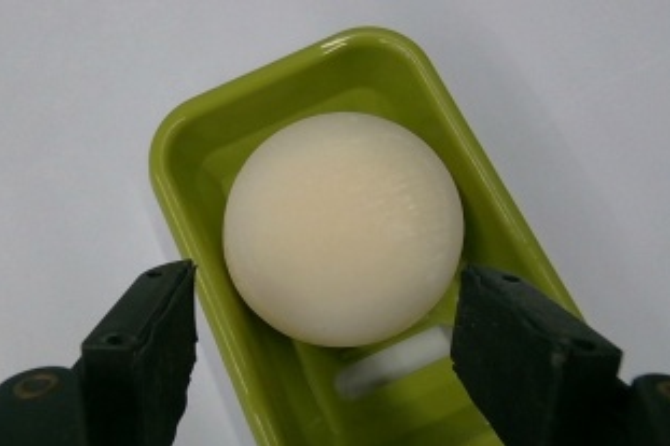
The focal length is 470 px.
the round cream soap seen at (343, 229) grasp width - 6.6 centimeters
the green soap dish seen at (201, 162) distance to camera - 15.8 centimeters
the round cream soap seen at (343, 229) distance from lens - 12.2 centimeters
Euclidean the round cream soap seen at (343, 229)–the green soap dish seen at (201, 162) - 6.1 centimeters
